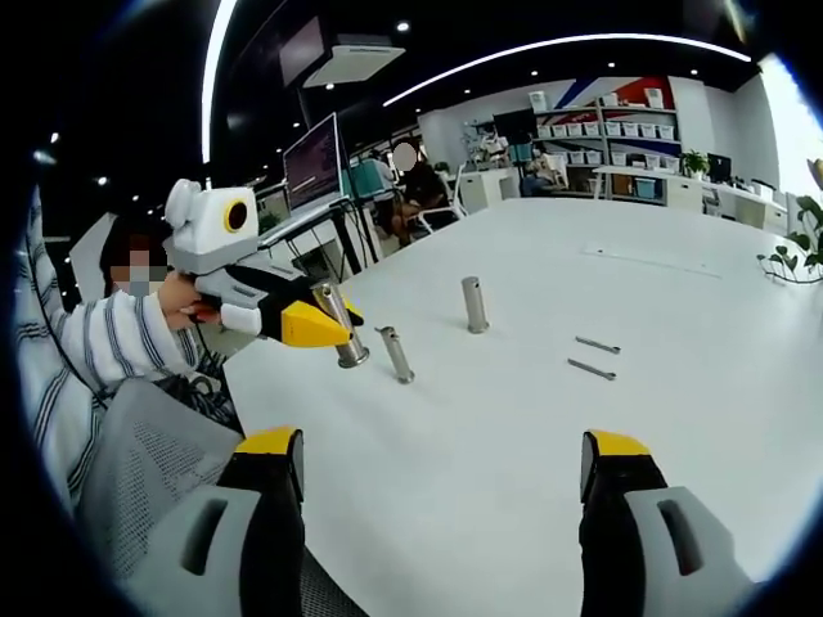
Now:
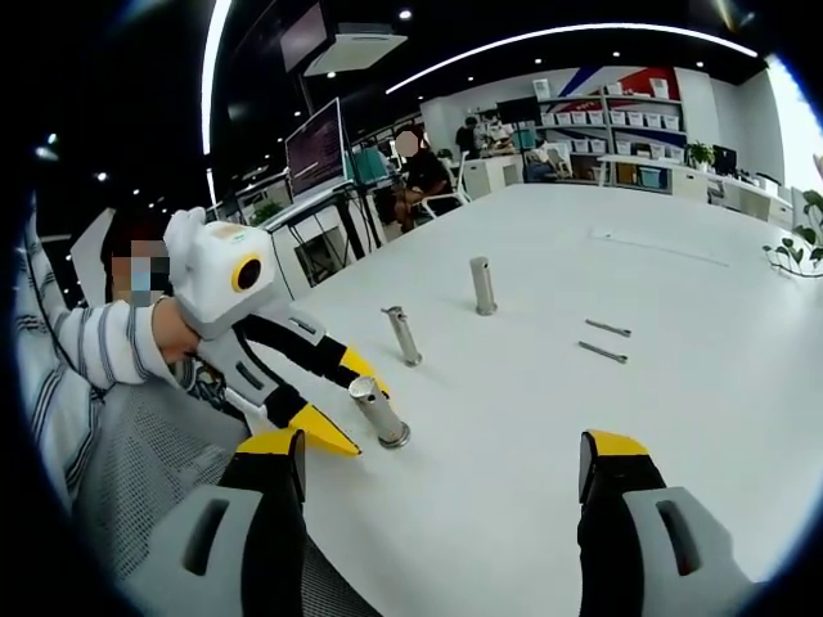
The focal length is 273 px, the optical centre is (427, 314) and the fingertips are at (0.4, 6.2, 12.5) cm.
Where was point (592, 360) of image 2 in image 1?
[581, 377]
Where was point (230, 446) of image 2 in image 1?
[227, 455]
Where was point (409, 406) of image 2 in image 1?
[403, 422]
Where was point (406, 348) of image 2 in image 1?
[399, 367]
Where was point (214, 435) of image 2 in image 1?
[211, 443]
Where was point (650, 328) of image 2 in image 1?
[640, 344]
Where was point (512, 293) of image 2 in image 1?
[504, 310]
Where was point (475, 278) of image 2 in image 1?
[466, 297]
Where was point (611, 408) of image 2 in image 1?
[601, 420]
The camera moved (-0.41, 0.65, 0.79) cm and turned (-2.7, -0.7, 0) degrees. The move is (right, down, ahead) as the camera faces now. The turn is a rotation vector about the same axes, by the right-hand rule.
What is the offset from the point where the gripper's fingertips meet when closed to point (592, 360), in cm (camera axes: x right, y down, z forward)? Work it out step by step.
Match in image 1: (581, 377)
Lens distortion: too large to triangulate
Depth: about 21.4 cm
Right of the camera: about 14.9 cm
Down from the camera: about 4.1 cm
From the fingertips = (right, down, depth) - fingertips = (14.9, 4.1, 21.4) - (0.4, 6.2, 12.5) = (14.5, -2.1, 8.9) cm
Between the fingers? no
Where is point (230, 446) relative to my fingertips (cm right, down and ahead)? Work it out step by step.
Match in image 1: (227, 455)
Lens distortion: too large to triangulate
Depth: about 20.7 cm
Right of the camera: about -20.8 cm
Down from the camera: about 14.0 cm
From the fingertips = (right, down, depth) - fingertips = (-20.8, 14.0, 20.7) - (0.4, 6.2, 12.5) = (-21.2, 7.8, 8.2) cm
Between the fingers? no
